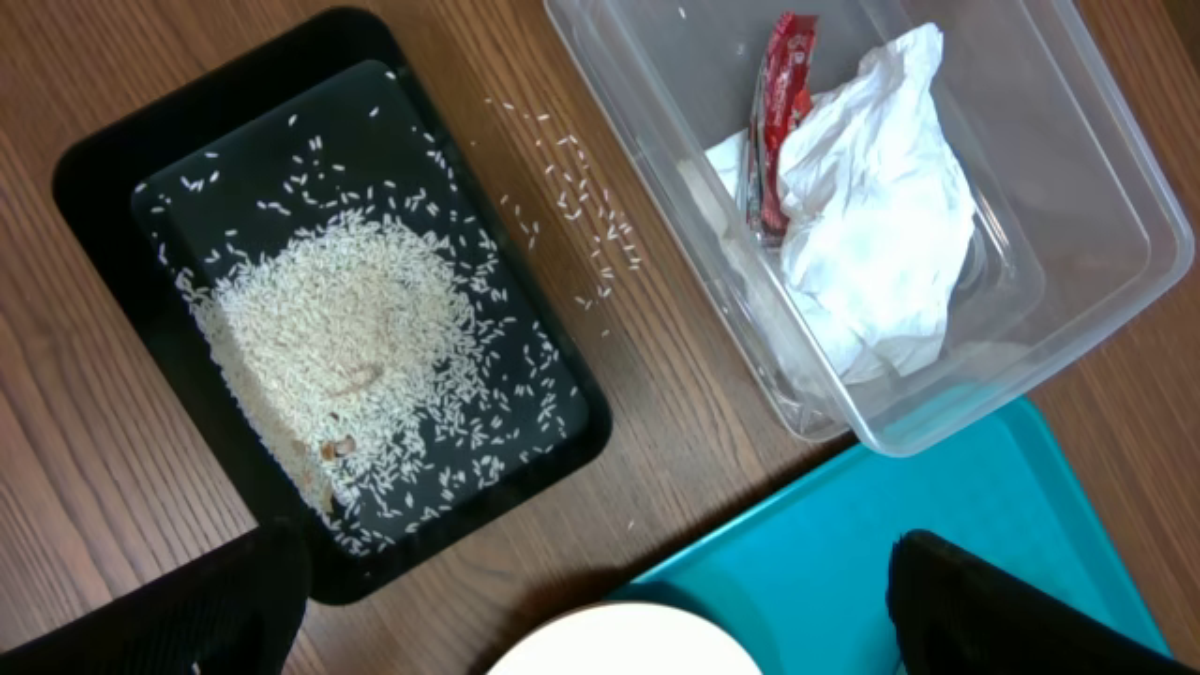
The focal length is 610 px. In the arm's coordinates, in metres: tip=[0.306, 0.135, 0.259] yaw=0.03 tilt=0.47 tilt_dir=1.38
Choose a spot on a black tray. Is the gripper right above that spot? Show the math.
Black tray: at (152, 143)
Going straight down, the gripper lands at: (550, 398)
Offset right in the image ≈ -0.211 m
Offset up in the image ≈ 0.136 m
Image right, in the arm's axes = (cos(yaw), sin(yaw)) = (cos(0.03), sin(0.03)) = (1.000, 0.030)
Image up, in the arm's axes = (-sin(yaw), cos(yaw)) = (-0.030, 1.000)
Move = offset right * image right + offset up * image up = -0.211 * (1.000, 0.030) + 0.136 * (-0.030, 1.000) = (-0.215, 0.130) m
Goal = tip + move = (0.306, 0.135) + (-0.215, 0.130) = (0.091, 0.265) m
Length of the move = sqrt((-0.215)^2 + 0.130^2) = 0.251 m
Lined up (within 0.02 m)? 0.251 >= 0.02, so no
